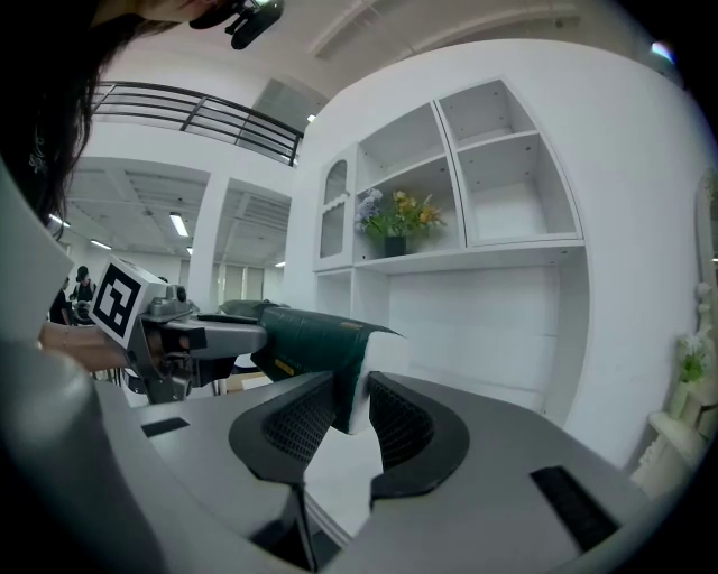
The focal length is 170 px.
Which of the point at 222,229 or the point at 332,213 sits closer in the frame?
the point at 332,213

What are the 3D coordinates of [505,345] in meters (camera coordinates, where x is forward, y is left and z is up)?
(0.467, -0.517, -0.210)

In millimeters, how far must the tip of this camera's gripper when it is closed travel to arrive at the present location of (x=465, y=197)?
505

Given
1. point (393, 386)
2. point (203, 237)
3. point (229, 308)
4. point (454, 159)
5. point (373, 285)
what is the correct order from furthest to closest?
point (203, 237), point (229, 308), point (373, 285), point (454, 159), point (393, 386)

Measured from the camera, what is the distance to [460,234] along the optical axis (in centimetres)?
39.9

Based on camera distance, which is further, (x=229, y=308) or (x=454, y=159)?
(x=229, y=308)

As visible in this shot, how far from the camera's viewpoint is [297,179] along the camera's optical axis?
6.279 feet

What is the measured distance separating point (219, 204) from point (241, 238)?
2297 millimetres

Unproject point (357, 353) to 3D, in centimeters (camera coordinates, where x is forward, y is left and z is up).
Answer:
(10.5, 0.0, -4.4)

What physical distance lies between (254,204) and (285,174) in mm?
718

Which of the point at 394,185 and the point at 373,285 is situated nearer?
the point at 394,185

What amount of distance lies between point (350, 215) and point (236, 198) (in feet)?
7.711

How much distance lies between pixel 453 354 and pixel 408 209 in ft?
1.951

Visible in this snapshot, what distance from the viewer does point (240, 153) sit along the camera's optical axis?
1.464 m

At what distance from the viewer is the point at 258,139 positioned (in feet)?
5.903

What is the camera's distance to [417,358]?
699 millimetres

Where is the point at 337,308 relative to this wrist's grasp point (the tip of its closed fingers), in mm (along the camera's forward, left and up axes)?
(809, 108, -72)

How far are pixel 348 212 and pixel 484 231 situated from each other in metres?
0.556

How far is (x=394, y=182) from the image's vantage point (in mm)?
584

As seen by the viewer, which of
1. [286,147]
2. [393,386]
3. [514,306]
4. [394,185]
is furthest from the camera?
[286,147]

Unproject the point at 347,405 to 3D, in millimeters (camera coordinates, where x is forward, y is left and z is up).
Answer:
(101, 7, -81)

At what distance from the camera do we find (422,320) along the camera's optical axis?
0.704m

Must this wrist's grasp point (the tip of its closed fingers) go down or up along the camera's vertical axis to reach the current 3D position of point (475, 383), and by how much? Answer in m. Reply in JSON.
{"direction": "down", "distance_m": 0.321}

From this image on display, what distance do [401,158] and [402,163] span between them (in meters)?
0.026

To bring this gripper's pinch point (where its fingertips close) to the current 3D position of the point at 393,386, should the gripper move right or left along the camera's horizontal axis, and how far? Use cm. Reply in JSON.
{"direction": "right", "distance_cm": 2.6}

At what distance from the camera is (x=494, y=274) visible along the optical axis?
0.519m

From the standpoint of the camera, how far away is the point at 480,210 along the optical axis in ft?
1.797
